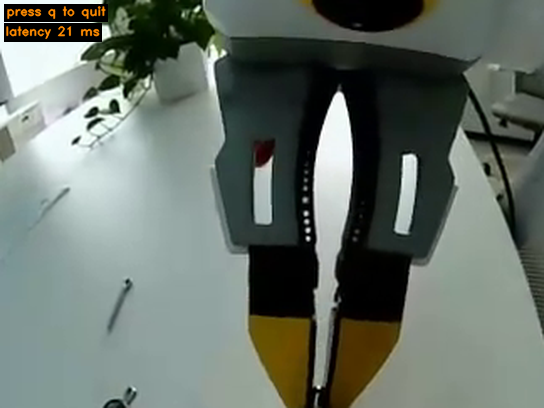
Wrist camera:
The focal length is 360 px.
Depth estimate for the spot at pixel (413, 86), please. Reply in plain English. From where the picture was taken, the spot at pixel (413, 86) is about 4.0 inches away.
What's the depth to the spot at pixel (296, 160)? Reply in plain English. From the viewpoint of this photo, the spot at pixel (296, 160) is 4.3 inches away.
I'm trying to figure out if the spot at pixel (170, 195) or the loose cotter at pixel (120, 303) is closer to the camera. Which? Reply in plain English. Between the spot at pixel (170, 195) and the loose cotter at pixel (120, 303), the lens is nearest to the loose cotter at pixel (120, 303).
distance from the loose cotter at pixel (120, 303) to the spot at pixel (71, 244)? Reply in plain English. The 3D distance between the loose cotter at pixel (120, 303) and the spot at pixel (71, 244) comes to 5.7 inches.
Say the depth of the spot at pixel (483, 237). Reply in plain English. The distance between the camera and the spot at pixel (483, 237) comes out to 10.0 inches.
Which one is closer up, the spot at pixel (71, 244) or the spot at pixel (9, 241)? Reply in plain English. Looking at the spot at pixel (71, 244) and the spot at pixel (9, 241), what sits nearer the lens is the spot at pixel (71, 244).
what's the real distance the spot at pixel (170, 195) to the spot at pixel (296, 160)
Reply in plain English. The real-world distance between the spot at pixel (170, 195) and the spot at pixel (296, 160) is approximately 12.1 inches.
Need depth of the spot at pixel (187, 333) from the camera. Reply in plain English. The estimated depth of the spot at pixel (187, 333) from the camera is 8.8 inches.
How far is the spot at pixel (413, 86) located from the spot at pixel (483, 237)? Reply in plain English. The spot at pixel (413, 86) and the spot at pixel (483, 237) sit about 8.2 inches from each other.
